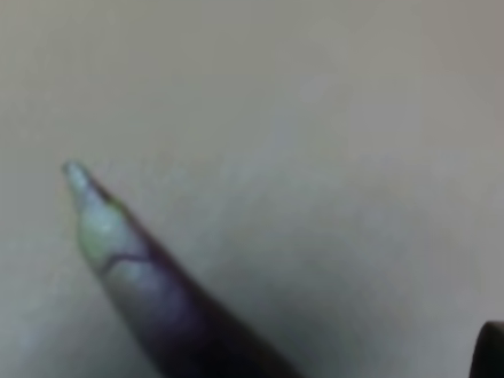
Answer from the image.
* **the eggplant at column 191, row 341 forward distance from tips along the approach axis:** 4 in
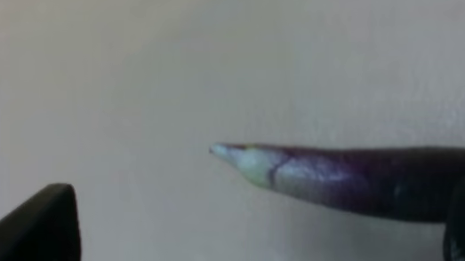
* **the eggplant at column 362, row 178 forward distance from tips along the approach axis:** 5 in
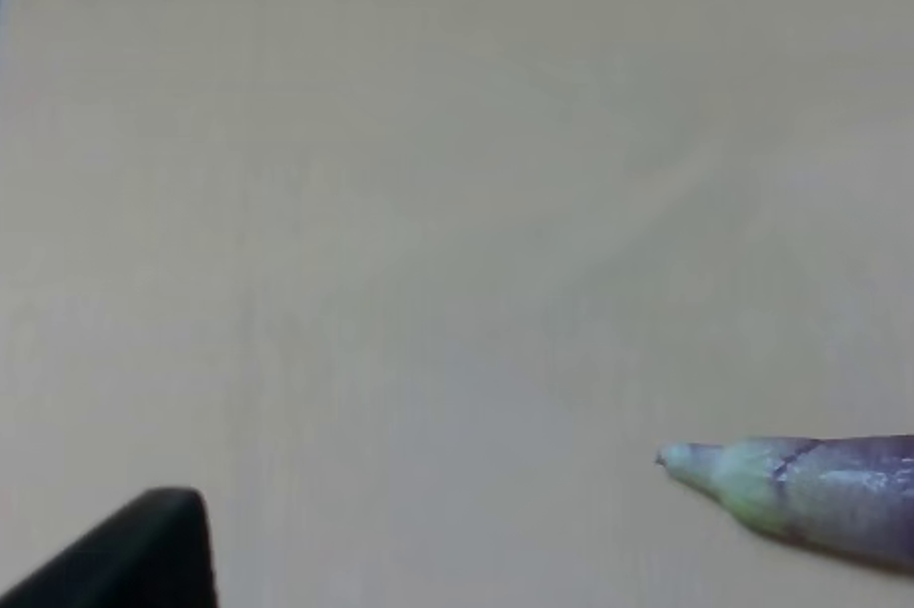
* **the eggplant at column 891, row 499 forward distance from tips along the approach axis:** 6 in
